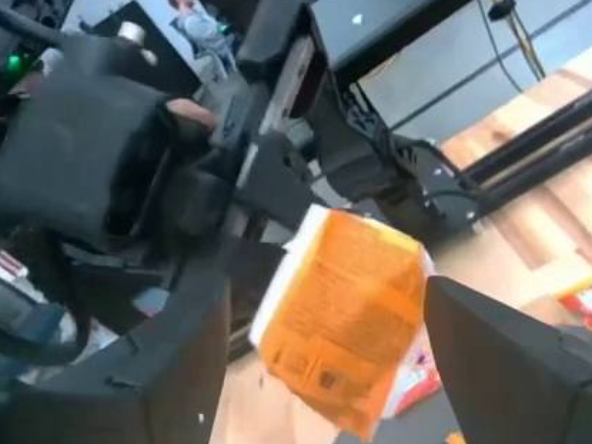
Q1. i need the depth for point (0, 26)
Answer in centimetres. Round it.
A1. 17 centimetres.

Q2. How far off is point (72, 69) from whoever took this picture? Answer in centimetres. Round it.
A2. 13 centimetres.

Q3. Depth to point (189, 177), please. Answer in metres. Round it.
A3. 0.17 metres.

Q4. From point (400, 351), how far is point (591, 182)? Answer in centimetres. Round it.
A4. 41 centimetres.

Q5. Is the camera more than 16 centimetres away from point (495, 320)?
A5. No.

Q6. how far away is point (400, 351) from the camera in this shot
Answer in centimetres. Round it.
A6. 15 centimetres.

